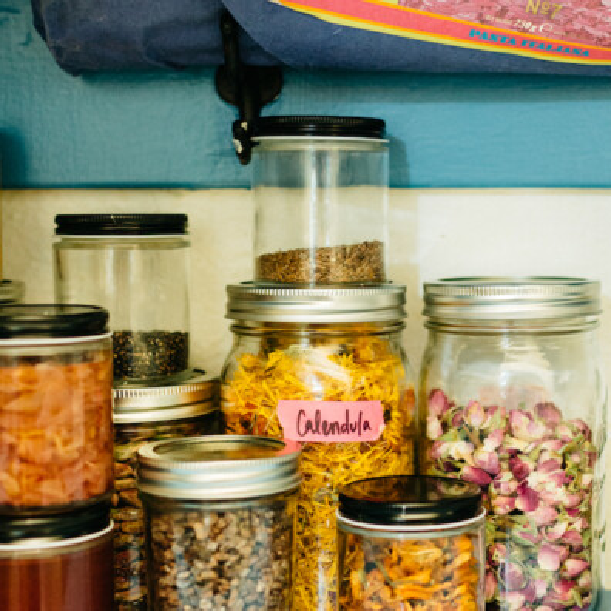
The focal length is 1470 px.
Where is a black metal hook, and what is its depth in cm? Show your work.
Pixel: (244, 87)
Edge pixels: (227, 11), (249, 161)
Size in the image = sqrt((249 - 227)**2 + (161 - 11)**2) = 152 px
Physical size ~ 8.5 cm
Distance from the camera = focal length * physical size / size in the image = 1470 * 8.5 / 152 = 82.2 cm
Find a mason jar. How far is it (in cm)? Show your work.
Pixel: (131, 286)
Edge pixels: (94, 215), (178, 378)
Size in the image = sqrt((178 - 94)**2 + (378 - 215)**2) = 183 px
Physical size ~ 9.8 cm
Distance from the camera = focal length * physical size / size in the image = 1470 * 9.8 / 183 = 78.7 cm
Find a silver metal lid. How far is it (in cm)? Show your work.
Pixel: (317, 303)
Edge pixels: (229, 303), (405, 303)
Size in the image = 405 - 229 = 176 px
Physical size ~ 8.8 cm
Distance from the camera = focal length * physical size / size in the image = 1470 * 8.8 / 176 = 73.5 cm
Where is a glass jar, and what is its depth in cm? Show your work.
Pixel: (320, 199)
Edge pixels: (317, 116), (323, 284)
Size in the image = sqrt((323 - 317)**2 + (284 - 116)**2) = 168 px
Physical size ~ 9.0 cm
Distance from the camera = focal length * physical size / size in the image = 1470 * 9.0 / 168 = 78.8 cm
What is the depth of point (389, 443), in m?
0.74
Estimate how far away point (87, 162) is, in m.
0.84
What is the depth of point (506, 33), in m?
0.79
